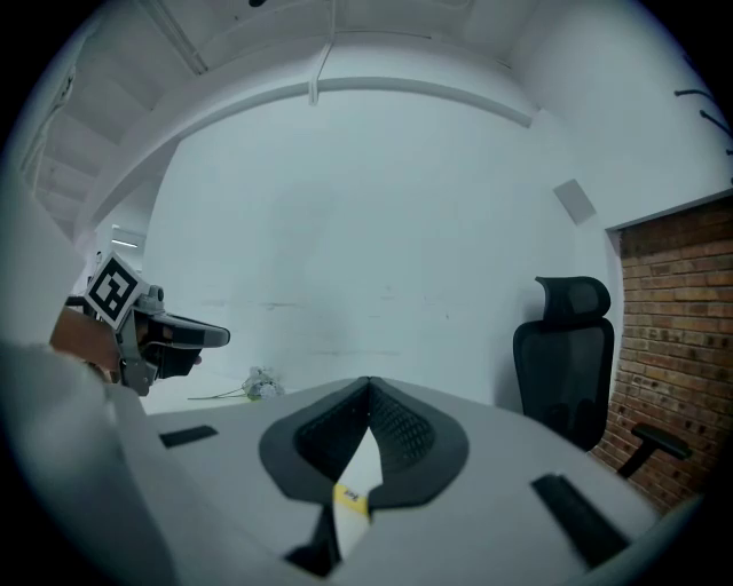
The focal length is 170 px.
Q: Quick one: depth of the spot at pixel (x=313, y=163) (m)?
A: Depth: 0.576 m.
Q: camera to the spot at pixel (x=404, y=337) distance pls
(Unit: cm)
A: Approximately 55.0 cm.
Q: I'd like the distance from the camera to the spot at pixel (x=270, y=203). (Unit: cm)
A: Estimated at 57.0 cm.
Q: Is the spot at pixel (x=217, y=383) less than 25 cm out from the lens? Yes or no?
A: no
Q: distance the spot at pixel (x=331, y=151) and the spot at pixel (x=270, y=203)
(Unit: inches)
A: ~12.5 in
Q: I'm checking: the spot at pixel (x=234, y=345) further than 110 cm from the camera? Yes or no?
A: no
